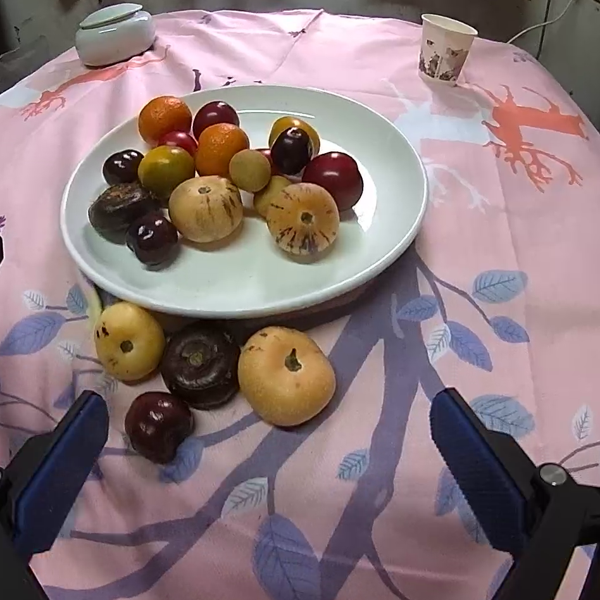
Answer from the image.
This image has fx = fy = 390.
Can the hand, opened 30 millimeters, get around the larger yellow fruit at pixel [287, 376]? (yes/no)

no

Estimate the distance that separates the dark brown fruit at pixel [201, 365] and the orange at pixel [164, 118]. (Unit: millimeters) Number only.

207

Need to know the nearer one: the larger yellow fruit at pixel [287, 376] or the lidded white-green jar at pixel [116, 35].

larger yellow fruit

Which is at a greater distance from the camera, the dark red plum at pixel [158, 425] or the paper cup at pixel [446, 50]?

paper cup

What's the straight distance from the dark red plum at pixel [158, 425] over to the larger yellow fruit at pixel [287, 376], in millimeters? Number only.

62

